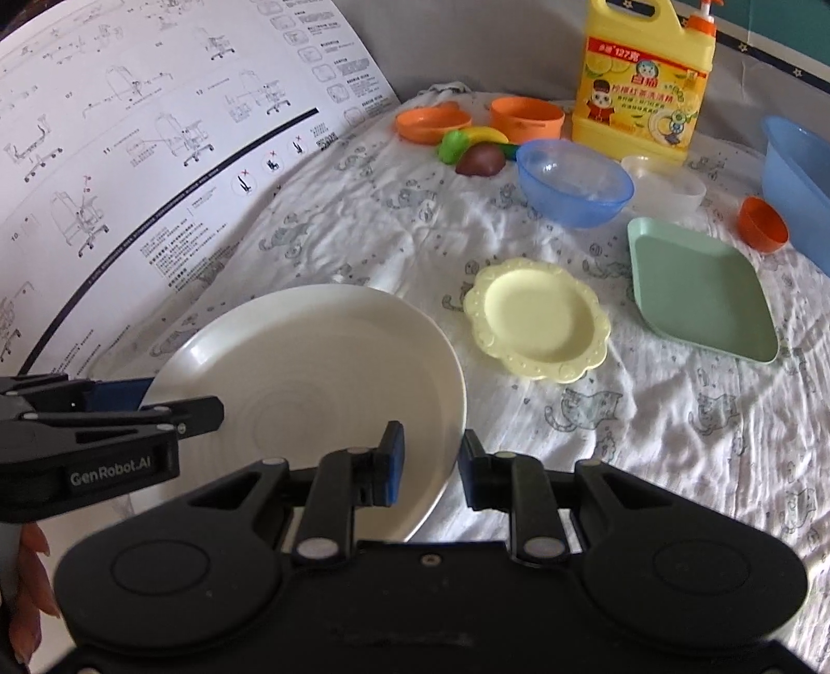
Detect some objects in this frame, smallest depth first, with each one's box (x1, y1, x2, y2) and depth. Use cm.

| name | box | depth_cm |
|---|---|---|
| yellow scalloped plate | [464, 258, 611, 384] | 25.1 |
| green square tray | [628, 218, 779, 363] | 26.6 |
| clear plastic bowl | [621, 156, 707, 222] | 28.7 |
| yellow detergent bottle | [573, 0, 716, 163] | 29.8 |
| blue translucent bowl | [517, 140, 634, 229] | 32.6 |
| brown toy vegetable | [455, 142, 506, 177] | 35.6 |
| small orange cup | [490, 96, 565, 144] | 37.2 |
| small orange cup | [395, 101, 472, 145] | 43.5 |

